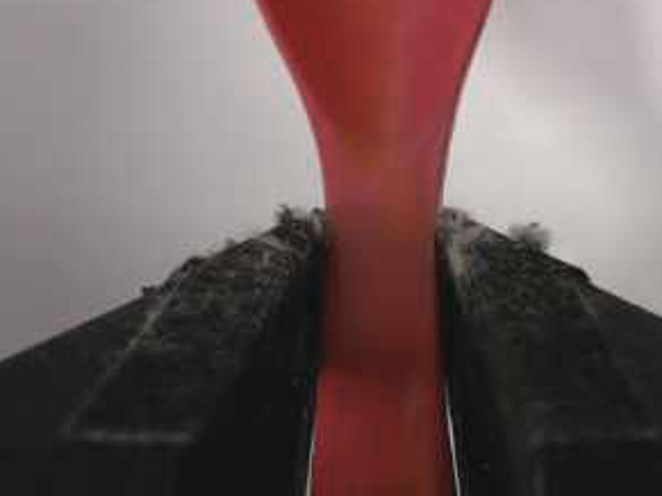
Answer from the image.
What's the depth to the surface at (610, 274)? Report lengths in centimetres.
roughly 21.6 cm

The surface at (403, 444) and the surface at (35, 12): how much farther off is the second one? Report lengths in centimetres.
roughly 7.1 cm

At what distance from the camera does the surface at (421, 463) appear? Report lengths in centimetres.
roughly 14.8 cm

